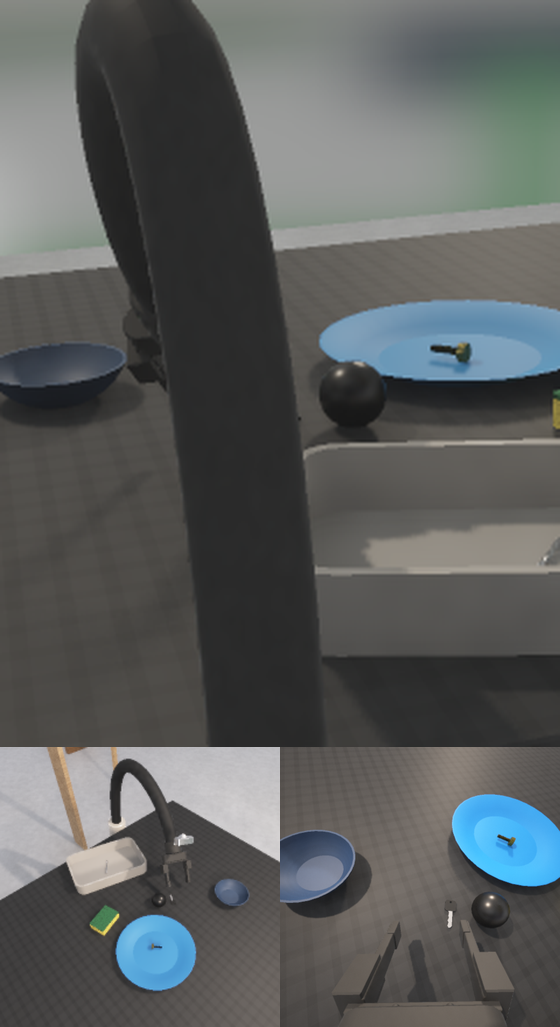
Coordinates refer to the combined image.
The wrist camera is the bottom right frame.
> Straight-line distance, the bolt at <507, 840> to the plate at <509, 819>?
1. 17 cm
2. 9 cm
2.
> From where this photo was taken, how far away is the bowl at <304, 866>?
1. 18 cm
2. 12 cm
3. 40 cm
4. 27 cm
4.
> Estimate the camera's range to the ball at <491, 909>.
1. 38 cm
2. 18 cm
2.
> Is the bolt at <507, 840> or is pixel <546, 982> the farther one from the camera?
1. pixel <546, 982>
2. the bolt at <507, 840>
2.
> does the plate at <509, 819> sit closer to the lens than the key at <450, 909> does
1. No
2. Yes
1.
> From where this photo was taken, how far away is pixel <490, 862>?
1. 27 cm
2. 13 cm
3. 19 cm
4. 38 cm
1.
